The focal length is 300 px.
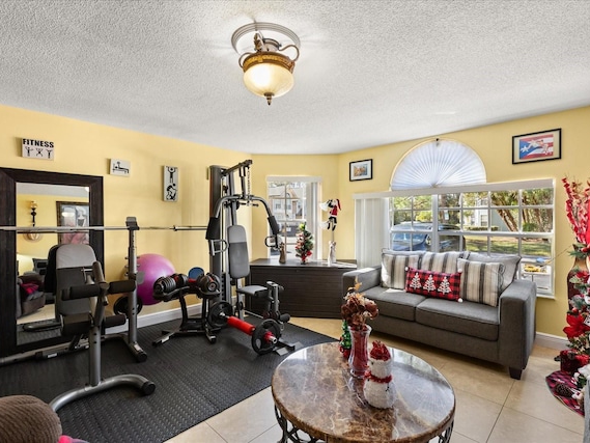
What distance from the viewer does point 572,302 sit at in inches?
87.5

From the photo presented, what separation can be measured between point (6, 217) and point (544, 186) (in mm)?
5258

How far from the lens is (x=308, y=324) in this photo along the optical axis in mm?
3759

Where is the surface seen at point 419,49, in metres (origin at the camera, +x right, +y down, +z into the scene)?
(0.79, -1.09, 1.85)

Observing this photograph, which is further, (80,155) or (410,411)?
(80,155)

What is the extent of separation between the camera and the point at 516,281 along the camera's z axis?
2.90 meters

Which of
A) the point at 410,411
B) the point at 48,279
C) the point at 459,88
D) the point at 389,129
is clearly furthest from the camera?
the point at 389,129

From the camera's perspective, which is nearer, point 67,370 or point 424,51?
point 424,51

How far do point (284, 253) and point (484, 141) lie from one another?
9.39 feet

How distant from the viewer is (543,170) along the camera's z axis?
2975mm

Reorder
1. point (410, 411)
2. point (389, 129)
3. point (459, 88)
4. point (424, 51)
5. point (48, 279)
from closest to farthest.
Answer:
point (410, 411), point (424, 51), point (459, 88), point (48, 279), point (389, 129)

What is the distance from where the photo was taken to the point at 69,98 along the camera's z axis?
8.77 feet

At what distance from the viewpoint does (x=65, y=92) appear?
101 inches

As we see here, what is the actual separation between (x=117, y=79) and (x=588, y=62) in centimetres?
339

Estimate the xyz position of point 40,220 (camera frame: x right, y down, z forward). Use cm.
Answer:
(-253, -1, 305)

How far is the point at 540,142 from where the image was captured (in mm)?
2978

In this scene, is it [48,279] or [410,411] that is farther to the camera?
[48,279]

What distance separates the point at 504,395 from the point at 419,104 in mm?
2485

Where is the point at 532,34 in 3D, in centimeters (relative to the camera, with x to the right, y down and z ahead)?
(139, -109, 169)

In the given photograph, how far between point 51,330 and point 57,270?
763 mm

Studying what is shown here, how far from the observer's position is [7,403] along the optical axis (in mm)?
663

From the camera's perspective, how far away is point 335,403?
1.43 meters

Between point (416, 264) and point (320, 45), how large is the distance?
2.57m
